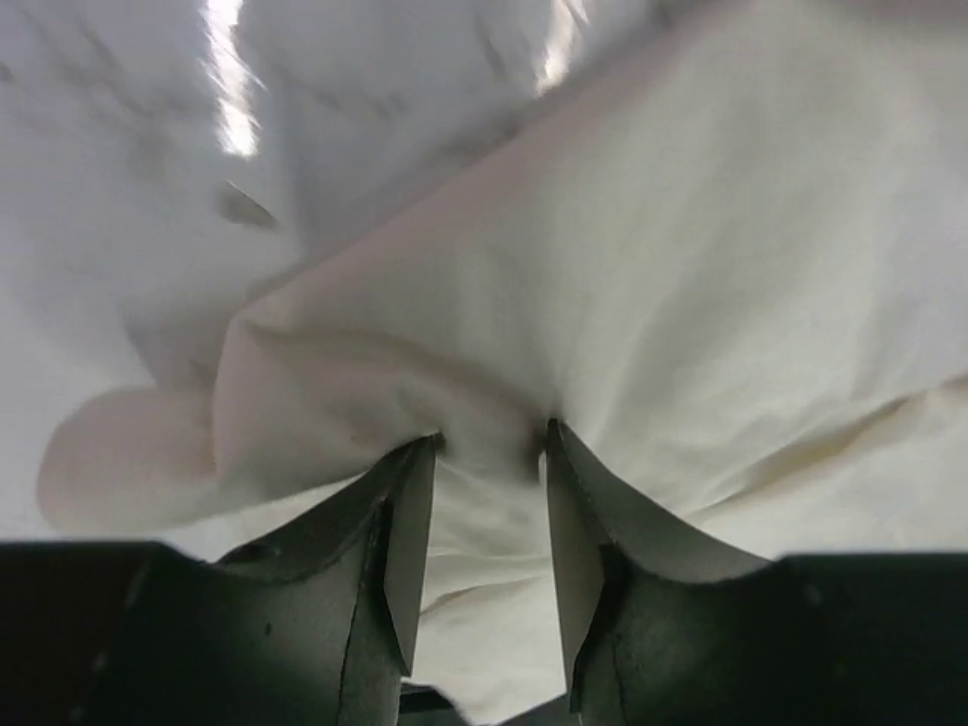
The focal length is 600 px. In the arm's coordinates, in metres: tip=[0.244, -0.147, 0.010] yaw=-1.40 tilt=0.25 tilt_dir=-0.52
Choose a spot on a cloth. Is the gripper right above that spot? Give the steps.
Cloth: pixel (704, 268)
Spot straight below the gripper: (485, 439)
Error right in the image ≈ 0.052 m
Error up in the image ≈ 0.039 m
Image right, in the arm's axes = (cos(yaw), sin(yaw)) = (cos(-1.40), sin(-1.40)) = (0.170, -0.985)
Image up, in the arm's axes = (-sin(yaw), cos(yaw)) = (0.985, 0.170)
Move = error right * image right + error up * image up = 0.052 * (0.170, -0.985) + 0.039 * (0.985, 0.170) = (0.047, -0.045) m
Goal = tip + move = (0.244, -0.147) + (0.047, -0.045) = (0.291, -0.192) m
Length of the move = sqrt(0.047^2 + (-0.045)^2) = 0.065 m
Lined up (within 0.02 m)? 0.065 >= 0.02, so no
